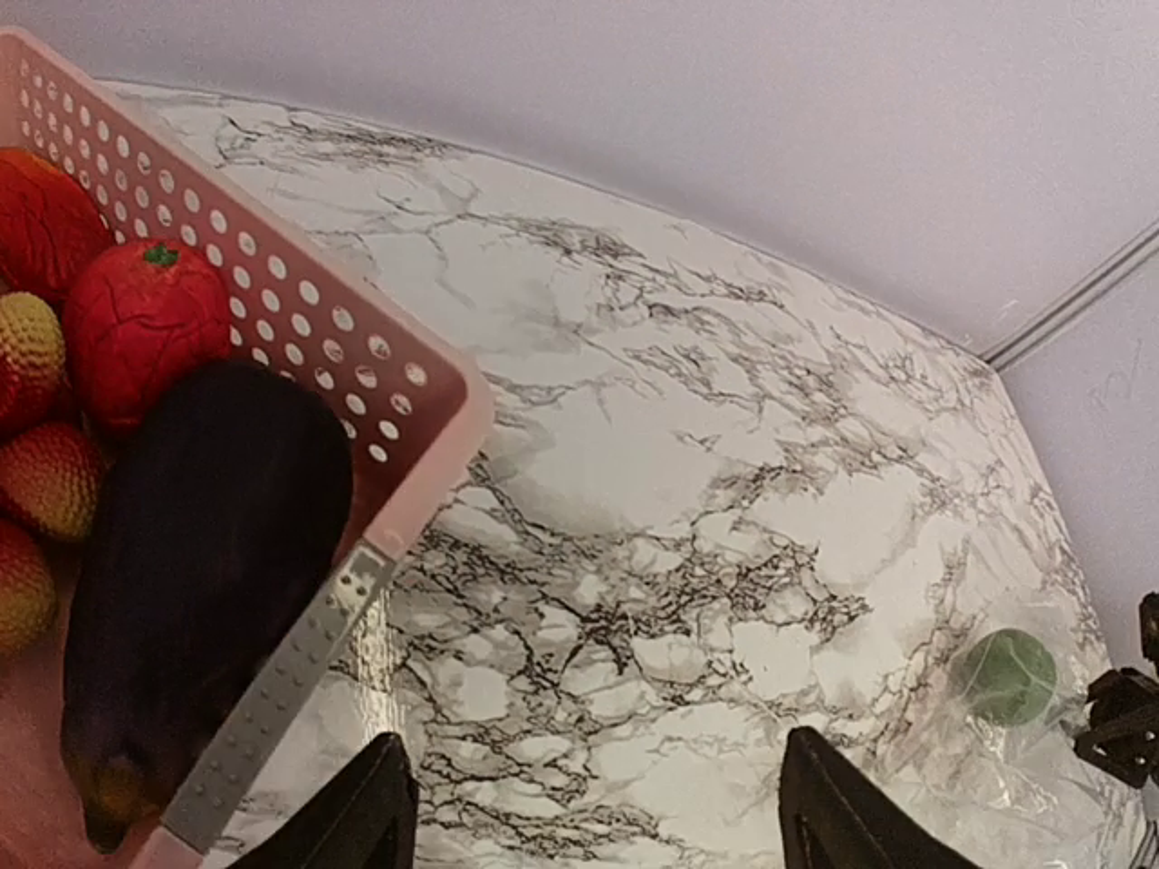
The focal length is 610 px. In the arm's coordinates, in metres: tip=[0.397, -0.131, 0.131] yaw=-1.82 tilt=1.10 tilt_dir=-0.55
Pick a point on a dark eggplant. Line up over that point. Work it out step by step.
Dark eggplant: pixel (223, 507)
Spot straight below the gripper: (418, 779)
Error right in the image ≈ -0.075 m
Error up in the image ≈ 0.054 m
Image right, in the arm's axes = (cos(yaw), sin(yaw)) = (cos(-1.82), sin(-1.82)) = (-0.247, -0.969)
Image up, in the arm's axes = (-sin(yaw), cos(yaw)) = (0.969, -0.247)
Move = error right * image right + error up * image up = -0.075 * (-0.247, -0.969) + 0.054 * (0.969, -0.247) = (0.071, 0.059) m
Target = tip + move = (0.397, -0.131) + (0.071, 0.059) = (0.468, -0.072) m
Length of the move = sqrt(0.071^2 + 0.059^2) = 0.092 m
Lined up to begin with (within 0.02 m)? 0.092 >= 0.02, so no
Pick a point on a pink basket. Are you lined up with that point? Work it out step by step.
Pink basket: pixel (411, 402)
Spot straight below the gripper: (418, 779)
Error right in the image ≈ -0.030 m
Error up in the image ≈ 0.109 m
Image right, in the arm's axes = (cos(yaw), sin(yaw)) = (cos(-1.82), sin(-1.82)) = (-0.247, -0.969)
Image up, in the arm's axes = (-sin(yaw), cos(yaw)) = (0.969, -0.247)
Move = error right * image right + error up * image up = -0.030 * (-0.247, -0.969) + 0.109 * (0.969, -0.247) = (0.113, 0.002) m
Target = tip + move = (0.397, -0.131) + (0.113, 0.002) = (0.510, -0.129) m
Length of the move = sqrt(0.113^2 + 0.002^2) = 0.113 m
Lined up (within 0.02 m)? 0.113 >= 0.02, so no
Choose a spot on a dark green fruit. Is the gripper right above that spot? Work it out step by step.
Dark green fruit: pixel (1007, 678)
Spot straight below the gripper: (418, 779)
Error right in the image ≈ 0.362 m
Error up in the image ≈ 0.042 m
Image right, in the arm's axes = (cos(yaw), sin(yaw)) = (cos(-1.82), sin(-1.82)) = (-0.247, -0.969)
Image up, in the arm's axes = (-sin(yaw), cos(yaw)) = (0.969, -0.247)
Move = error right * image right + error up * image up = 0.362 * (-0.247, -0.969) + 0.042 * (0.969, -0.247) = (-0.049, -0.361) m
Target = tip + move = (0.397, -0.131) + (-0.049, -0.361) = (0.348, -0.492) m
Length of the move = sqrt((-0.049)^2 + (-0.361)^2) = 0.364 m
Lined up (within 0.02 m)? 0.364 >= 0.02, so no
